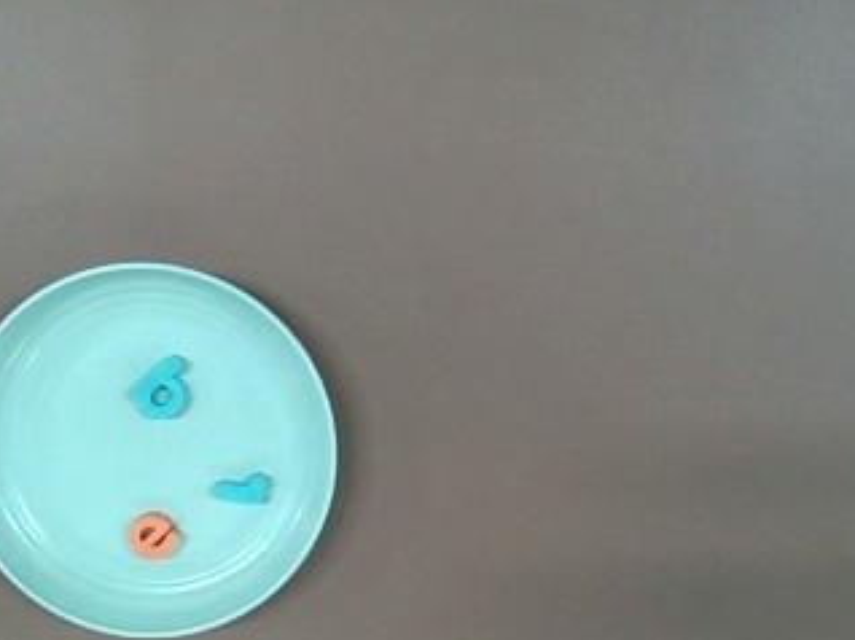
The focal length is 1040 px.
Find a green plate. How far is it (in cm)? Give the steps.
Position in the image: (68, 453)
Edge pixels: (146, 264), (146, 635)
Span in the image = 635 - 264 = 371 px
Actual span: about 19.7 cm
Depth = focal length * actual span / span in the image = 1040 * 19.7 / 371 = 55.2 cm
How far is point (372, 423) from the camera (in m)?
0.557
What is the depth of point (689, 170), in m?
0.534
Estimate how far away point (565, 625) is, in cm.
57.1
